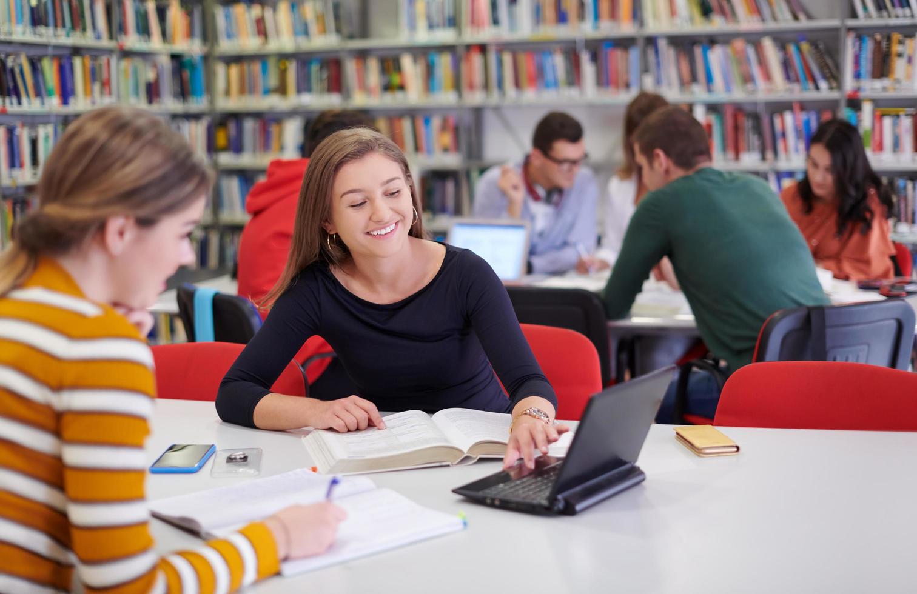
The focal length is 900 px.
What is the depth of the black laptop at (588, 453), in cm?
130.0
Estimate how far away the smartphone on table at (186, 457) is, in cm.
149.4
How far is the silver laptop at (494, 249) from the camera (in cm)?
369.7
